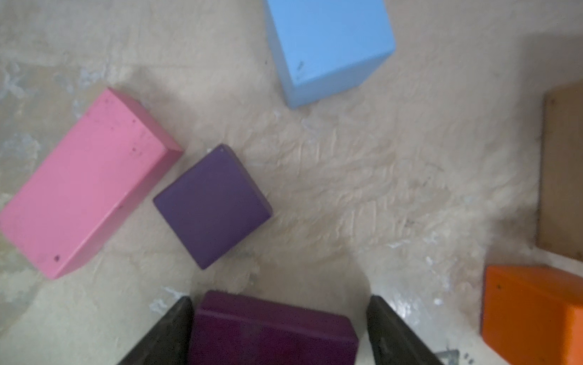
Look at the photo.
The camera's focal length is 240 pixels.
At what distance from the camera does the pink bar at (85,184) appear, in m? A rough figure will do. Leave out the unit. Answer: 0.08
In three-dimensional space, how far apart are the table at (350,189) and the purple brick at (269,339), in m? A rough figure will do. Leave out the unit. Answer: 0.06
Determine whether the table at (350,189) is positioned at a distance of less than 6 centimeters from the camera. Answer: no
